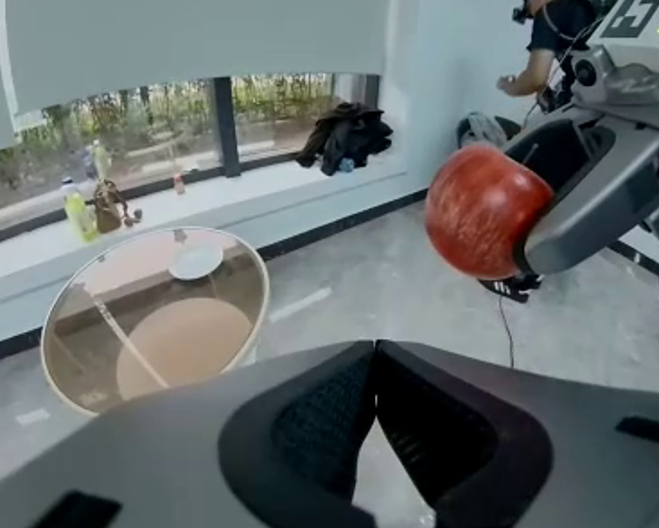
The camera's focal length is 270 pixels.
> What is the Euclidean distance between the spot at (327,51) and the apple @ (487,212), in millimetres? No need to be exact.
1529 millimeters
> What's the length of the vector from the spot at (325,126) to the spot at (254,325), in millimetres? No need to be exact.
1296 millimeters
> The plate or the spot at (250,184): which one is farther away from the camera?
the spot at (250,184)
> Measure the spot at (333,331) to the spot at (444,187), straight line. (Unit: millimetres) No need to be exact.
1129 millimeters
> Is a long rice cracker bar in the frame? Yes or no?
no
